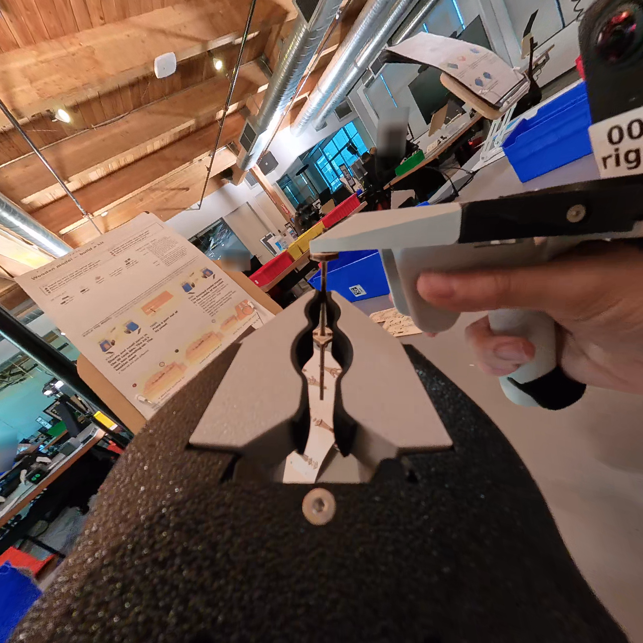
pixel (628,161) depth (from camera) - 5 in
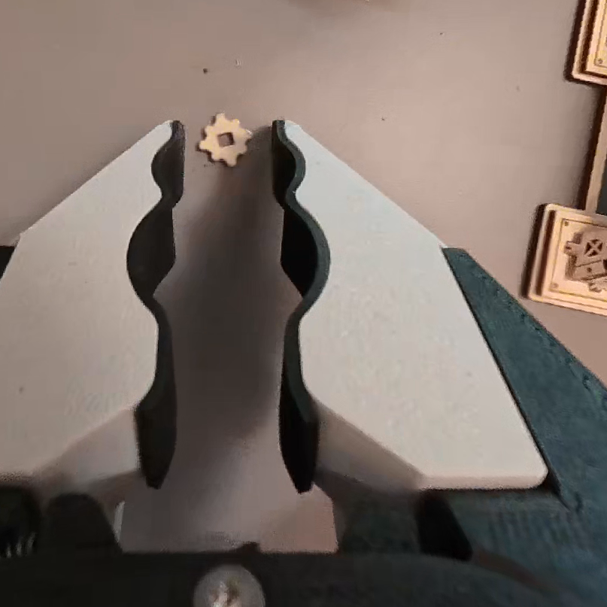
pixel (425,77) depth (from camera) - 6 in
